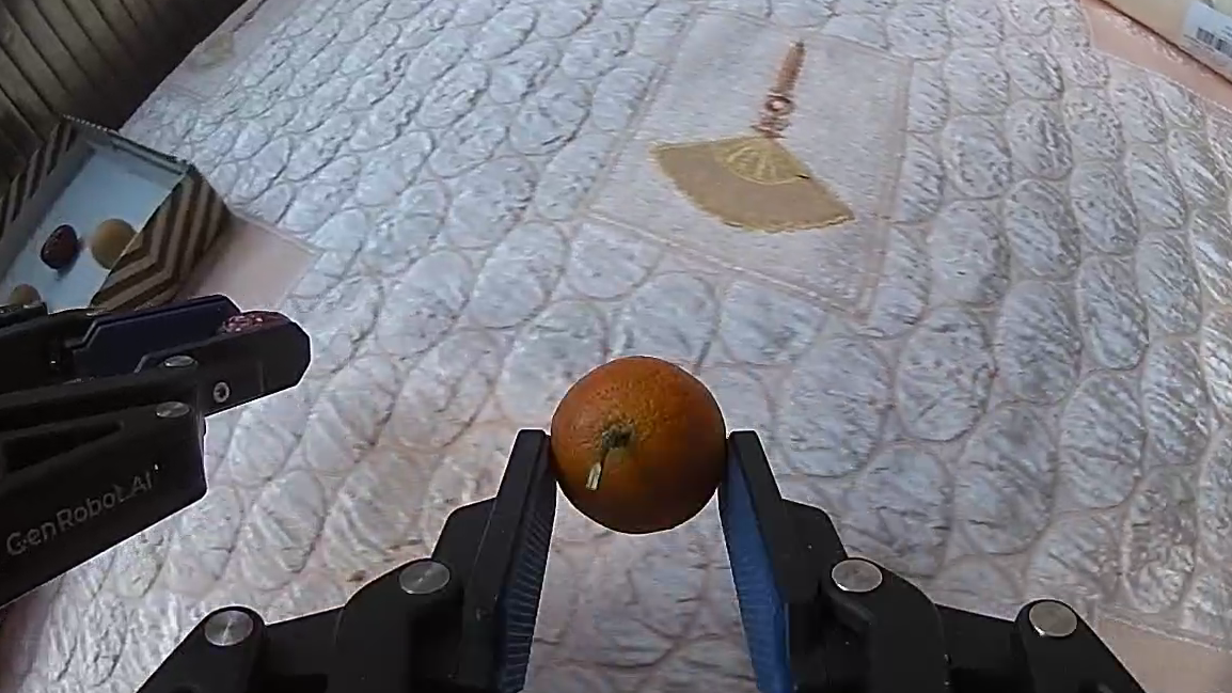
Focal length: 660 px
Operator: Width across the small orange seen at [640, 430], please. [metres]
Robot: 0.031m
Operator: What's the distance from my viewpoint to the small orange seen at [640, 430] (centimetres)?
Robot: 10.9cm
